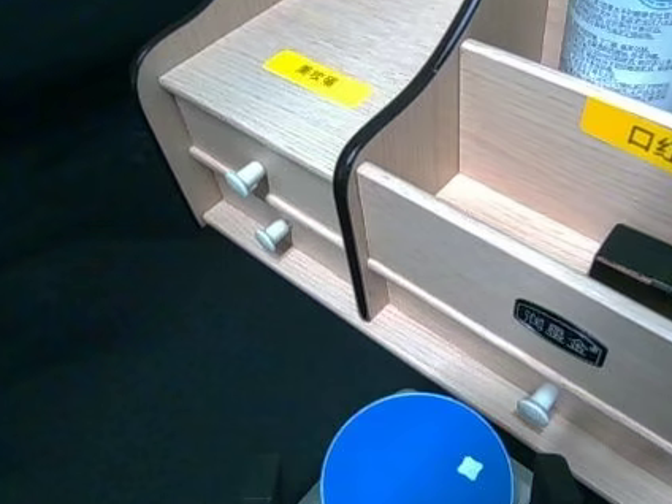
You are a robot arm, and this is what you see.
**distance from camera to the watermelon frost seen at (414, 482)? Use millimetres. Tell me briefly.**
The watermelon frost seen at (414, 482) appears at a camera distance of 169 mm.

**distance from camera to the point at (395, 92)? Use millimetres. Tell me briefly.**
The point at (395, 92) appears at a camera distance of 238 mm.

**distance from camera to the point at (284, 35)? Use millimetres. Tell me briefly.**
The point at (284, 35) appears at a camera distance of 272 mm.

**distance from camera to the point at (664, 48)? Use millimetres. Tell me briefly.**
The point at (664, 48) appears at a camera distance of 173 mm.

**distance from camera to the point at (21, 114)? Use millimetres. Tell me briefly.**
The point at (21, 114) appears at a camera distance of 411 mm.

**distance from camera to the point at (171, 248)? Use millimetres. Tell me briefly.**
The point at (171, 248) appears at a camera distance of 317 mm.

